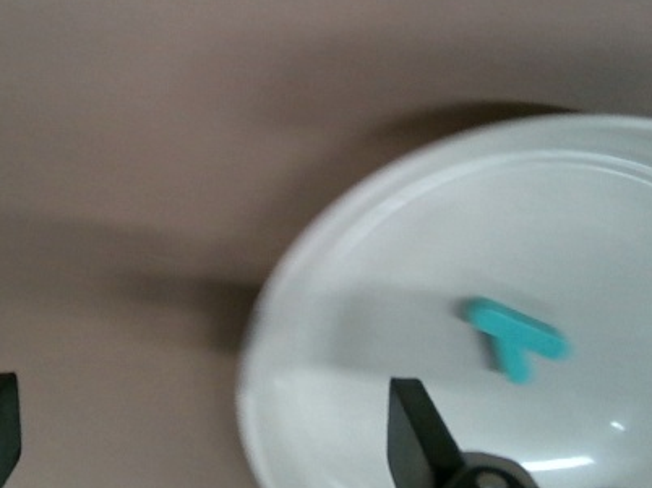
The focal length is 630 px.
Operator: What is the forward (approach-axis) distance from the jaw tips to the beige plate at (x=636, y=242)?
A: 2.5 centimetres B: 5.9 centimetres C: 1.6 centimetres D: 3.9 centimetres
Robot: D
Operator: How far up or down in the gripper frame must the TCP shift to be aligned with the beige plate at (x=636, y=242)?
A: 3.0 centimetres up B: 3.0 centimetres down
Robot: A
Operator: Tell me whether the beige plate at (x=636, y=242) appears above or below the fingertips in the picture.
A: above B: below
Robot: A
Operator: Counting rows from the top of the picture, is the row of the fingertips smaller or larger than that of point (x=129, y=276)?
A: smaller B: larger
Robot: B
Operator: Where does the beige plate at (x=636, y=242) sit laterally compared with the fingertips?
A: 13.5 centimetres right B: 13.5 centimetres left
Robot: A
